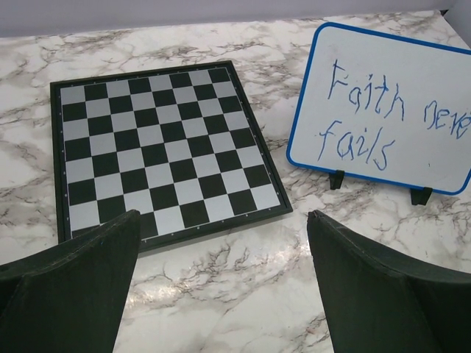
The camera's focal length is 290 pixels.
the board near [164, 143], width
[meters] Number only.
0.316
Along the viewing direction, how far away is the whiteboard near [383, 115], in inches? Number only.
17.0
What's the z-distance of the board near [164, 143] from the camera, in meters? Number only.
0.449
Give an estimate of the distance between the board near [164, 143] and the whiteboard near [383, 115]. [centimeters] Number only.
33.8
